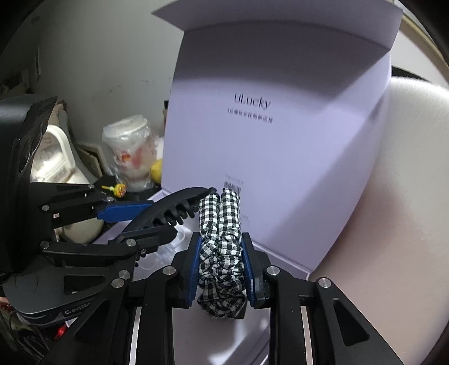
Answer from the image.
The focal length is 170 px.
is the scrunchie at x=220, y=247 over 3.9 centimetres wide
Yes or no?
no
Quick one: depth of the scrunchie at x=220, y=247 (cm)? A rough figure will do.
10 centimetres
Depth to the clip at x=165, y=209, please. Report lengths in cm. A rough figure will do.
15 centimetres
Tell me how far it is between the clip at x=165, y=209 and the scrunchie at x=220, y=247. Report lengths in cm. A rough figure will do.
7 centimetres
